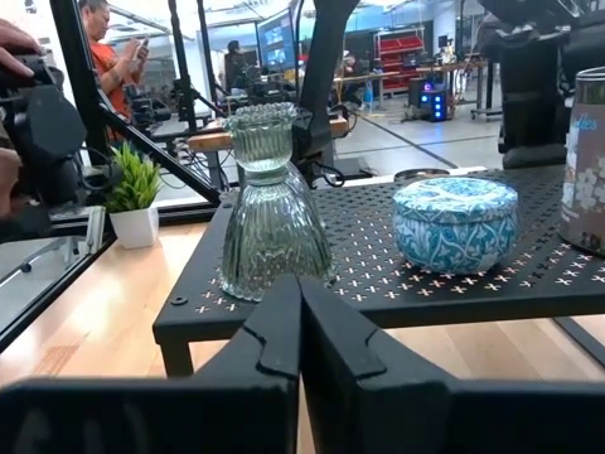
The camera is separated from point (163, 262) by 59 cm.
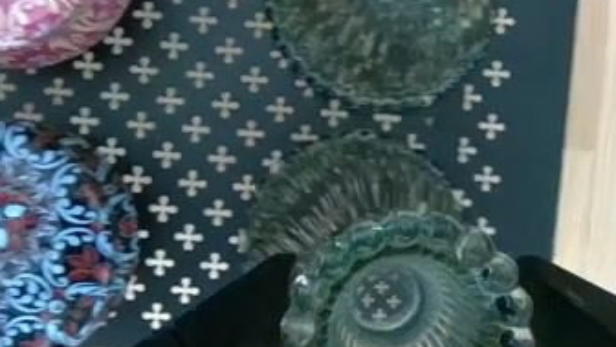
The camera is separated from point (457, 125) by 18 cm.
